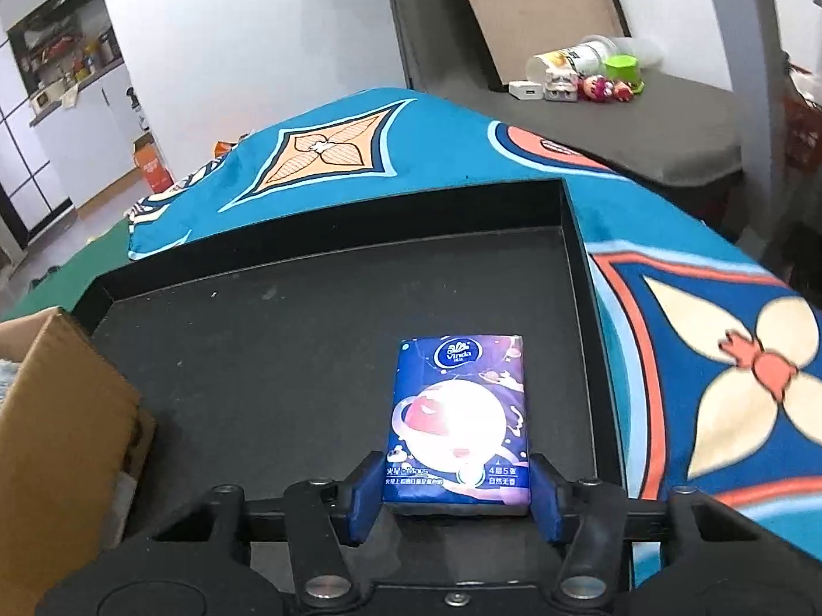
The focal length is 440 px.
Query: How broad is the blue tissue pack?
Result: Best guess: 4.2 cm.
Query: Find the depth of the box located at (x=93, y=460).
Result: 14.3 cm from the camera.
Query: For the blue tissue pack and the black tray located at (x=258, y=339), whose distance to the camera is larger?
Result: The black tray is farther.
